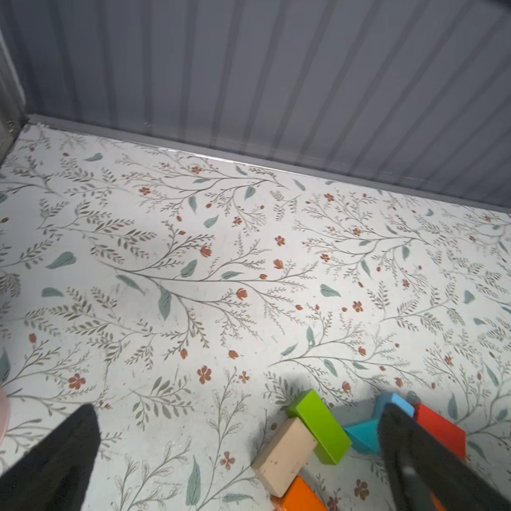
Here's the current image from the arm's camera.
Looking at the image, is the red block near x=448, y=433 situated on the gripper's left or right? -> Right
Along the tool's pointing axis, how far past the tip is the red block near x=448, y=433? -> Roughly 136 mm
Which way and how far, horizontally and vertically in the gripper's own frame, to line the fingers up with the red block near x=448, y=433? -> 234 mm right and 220 mm down
